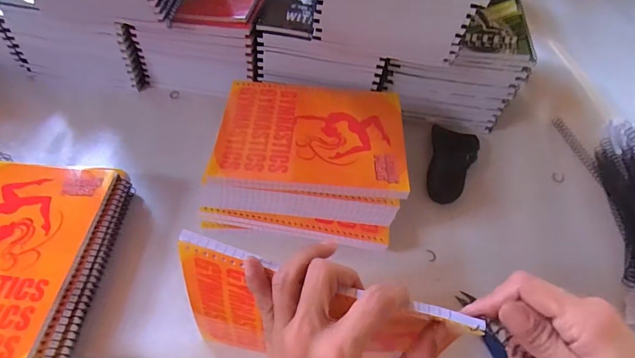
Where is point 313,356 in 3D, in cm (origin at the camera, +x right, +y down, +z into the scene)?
(-0.2, 9.8, 22.1)

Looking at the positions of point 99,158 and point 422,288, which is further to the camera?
point 99,158

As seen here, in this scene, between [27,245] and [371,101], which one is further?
[371,101]

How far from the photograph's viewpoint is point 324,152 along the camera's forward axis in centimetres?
41.4

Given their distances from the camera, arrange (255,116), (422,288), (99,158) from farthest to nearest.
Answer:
(99,158) → (255,116) → (422,288)

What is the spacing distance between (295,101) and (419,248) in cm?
21.3

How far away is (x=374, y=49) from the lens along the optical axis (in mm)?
464

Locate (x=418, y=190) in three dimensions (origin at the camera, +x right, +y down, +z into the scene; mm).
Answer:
(118, 13, 469)

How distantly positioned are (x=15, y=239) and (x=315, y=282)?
0.994 feet

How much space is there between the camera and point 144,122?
530 millimetres

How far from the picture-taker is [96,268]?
381mm

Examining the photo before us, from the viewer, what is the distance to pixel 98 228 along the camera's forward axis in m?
0.388

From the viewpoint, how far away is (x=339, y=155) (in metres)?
0.414

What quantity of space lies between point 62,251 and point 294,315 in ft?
0.821

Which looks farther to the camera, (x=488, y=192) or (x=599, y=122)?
(x=599, y=122)

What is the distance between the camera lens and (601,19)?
704 millimetres

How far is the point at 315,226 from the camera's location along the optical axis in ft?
1.351

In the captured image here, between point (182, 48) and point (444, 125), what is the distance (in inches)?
13.91

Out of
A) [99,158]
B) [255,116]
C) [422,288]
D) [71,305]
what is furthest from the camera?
[99,158]

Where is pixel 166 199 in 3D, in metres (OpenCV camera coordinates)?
(-0.170, 0.023, 0.450)

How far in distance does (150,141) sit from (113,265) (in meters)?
0.175

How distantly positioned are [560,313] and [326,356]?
0.128 metres

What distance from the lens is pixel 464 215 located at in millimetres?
457
